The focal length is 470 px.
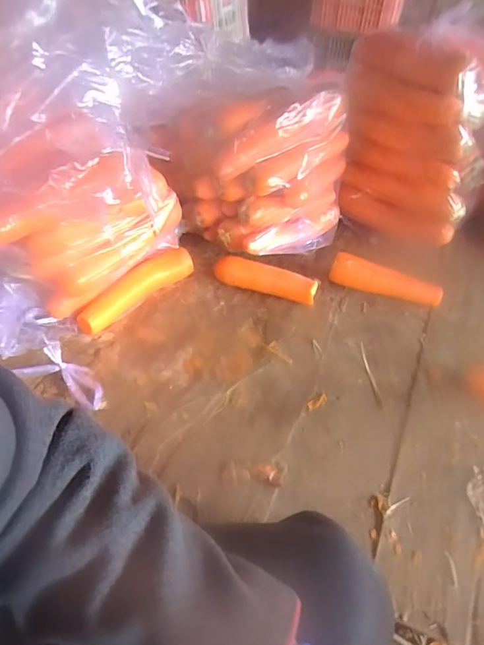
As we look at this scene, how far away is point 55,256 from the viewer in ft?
1.913

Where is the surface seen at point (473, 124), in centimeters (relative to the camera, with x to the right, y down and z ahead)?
(32.8, -28.0, 66.1)

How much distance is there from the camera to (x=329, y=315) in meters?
0.692

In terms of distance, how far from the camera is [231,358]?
25.09 inches

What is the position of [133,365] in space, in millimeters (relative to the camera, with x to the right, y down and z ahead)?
(-146, 58, 626)

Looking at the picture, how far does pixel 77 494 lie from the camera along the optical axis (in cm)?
26.2

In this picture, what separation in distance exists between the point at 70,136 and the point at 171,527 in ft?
1.662

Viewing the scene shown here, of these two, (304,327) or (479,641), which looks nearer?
(479,641)

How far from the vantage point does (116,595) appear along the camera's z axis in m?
0.237

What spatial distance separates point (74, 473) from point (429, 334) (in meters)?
0.554

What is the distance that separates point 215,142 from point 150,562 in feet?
1.967

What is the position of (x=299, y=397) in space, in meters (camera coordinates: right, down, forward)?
(0.074, 0.096, 0.595)

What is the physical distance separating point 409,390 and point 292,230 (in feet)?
1.018

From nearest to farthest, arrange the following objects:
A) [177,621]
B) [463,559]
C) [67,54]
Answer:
[177,621] → [463,559] → [67,54]

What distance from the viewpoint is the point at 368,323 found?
2.248 ft

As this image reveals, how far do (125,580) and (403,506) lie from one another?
14.04 inches

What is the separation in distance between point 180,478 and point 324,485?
0.160 m

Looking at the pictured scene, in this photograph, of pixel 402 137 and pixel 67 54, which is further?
pixel 402 137

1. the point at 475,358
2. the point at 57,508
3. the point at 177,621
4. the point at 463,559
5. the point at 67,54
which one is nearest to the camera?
the point at 177,621

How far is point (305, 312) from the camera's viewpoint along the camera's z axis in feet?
2.300

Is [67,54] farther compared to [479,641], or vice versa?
[67,54]

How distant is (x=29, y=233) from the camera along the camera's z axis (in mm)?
520

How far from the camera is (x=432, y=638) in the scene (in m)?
0.433
